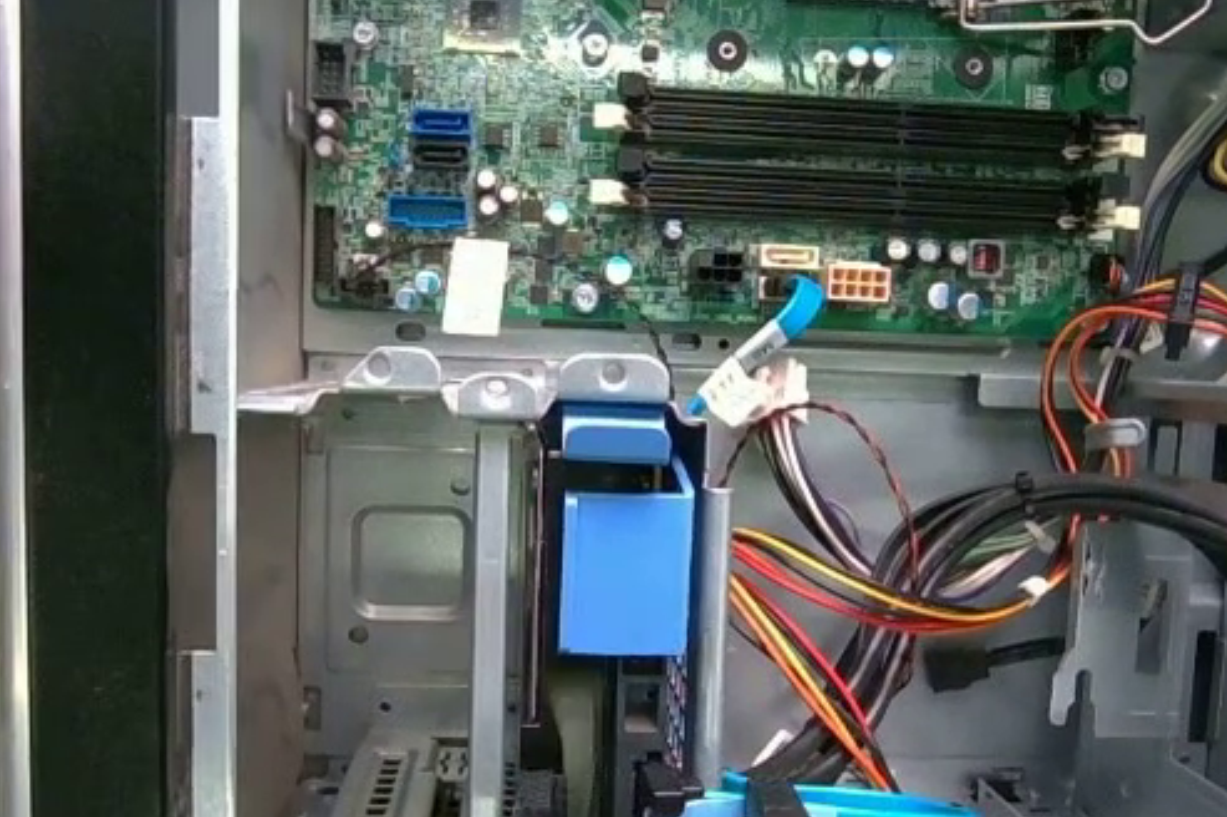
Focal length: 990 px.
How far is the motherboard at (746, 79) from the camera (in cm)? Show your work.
True size ~ 24.2 cm
Endpoints: (312, 71), (1128, 87)
Size in the image = sqrt((1128 - 312)**2 + (87 - 71)**2) = 816 px
Depth = focal length * true size / size in the image = 990 * 24.2 / 816 = 29.4 cm
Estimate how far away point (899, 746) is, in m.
0.328
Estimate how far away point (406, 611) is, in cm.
31.1
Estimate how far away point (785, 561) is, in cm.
25.0
